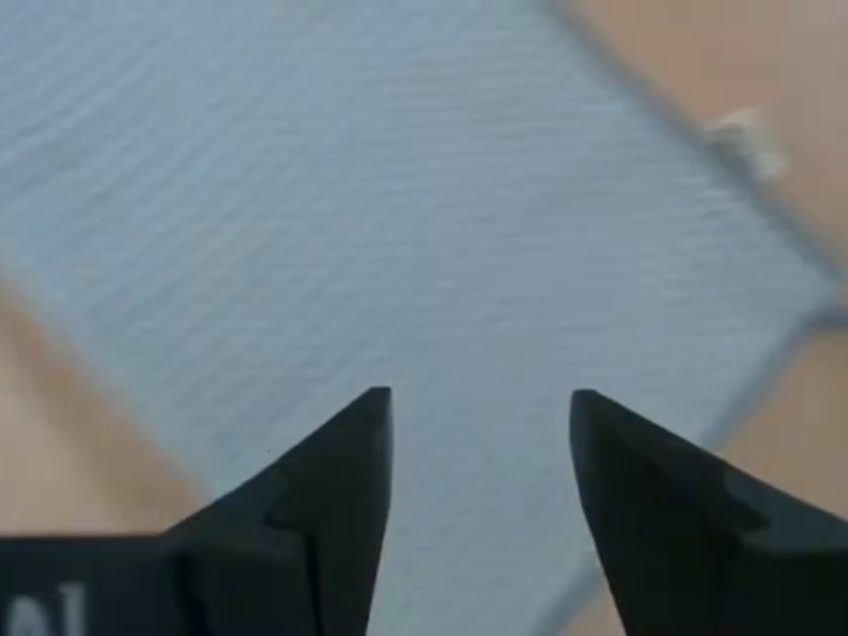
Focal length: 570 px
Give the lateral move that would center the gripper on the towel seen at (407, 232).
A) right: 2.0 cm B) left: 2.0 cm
B
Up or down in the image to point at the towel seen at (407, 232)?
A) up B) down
A
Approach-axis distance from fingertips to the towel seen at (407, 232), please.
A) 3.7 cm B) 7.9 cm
B
